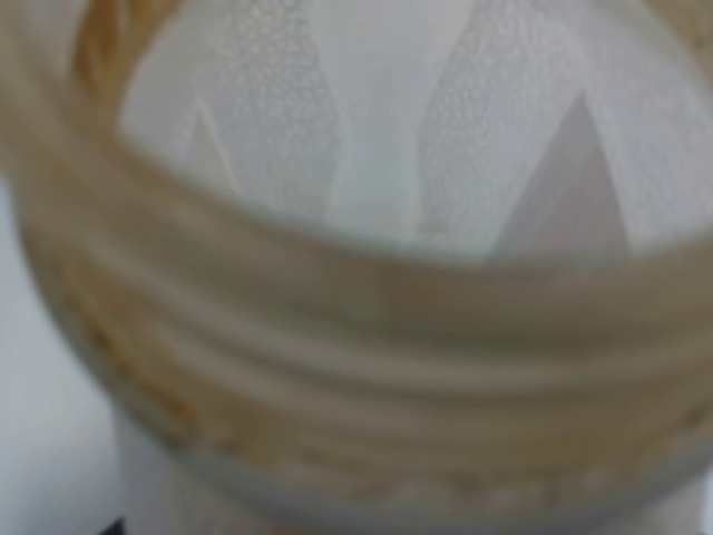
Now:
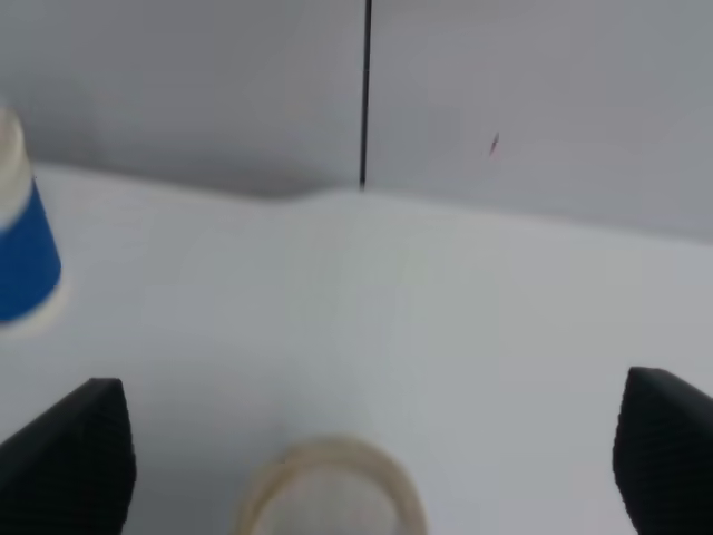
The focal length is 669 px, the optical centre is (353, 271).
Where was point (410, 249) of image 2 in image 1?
out of view
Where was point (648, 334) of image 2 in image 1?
out of view
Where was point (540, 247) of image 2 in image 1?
out of view
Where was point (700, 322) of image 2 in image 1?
out of view
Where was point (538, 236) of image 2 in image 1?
out of view
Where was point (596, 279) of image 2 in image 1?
out of view
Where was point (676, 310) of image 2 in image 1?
out of view
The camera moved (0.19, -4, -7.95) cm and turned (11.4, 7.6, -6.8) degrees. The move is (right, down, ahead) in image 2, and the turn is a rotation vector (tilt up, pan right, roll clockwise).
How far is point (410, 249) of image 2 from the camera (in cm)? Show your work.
In image 1: out of view, so can't triangulate
Depth by eye ≈ 39.4 cm
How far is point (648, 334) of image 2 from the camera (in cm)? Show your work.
In image 1: out of view, so can't triangulate
Depth by eye ≈ 35.5 cm
